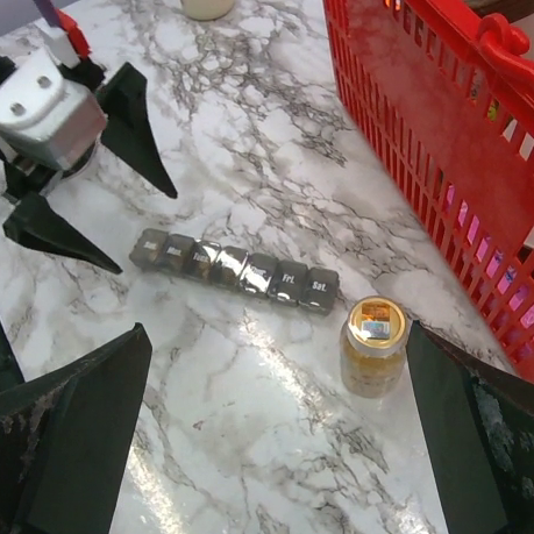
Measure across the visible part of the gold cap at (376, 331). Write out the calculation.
Physical span ≈ 4.0 cm
Edges: (376, 297), (376, 356)
Apparent span = 356 − 297 = 59 px
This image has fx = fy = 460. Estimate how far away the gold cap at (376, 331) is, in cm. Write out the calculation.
Distance from the camera = focal length × physical span / apparent span = 460 × 4.0 / 59 = 31.2 cm
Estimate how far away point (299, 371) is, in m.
0.389
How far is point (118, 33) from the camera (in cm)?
66.3
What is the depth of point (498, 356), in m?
0.380
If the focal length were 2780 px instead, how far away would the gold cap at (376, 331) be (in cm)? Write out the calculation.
Distance from the camera = focal length × physical span / apparent span = 2780 × 4.0 / 59 = 188.5 cm
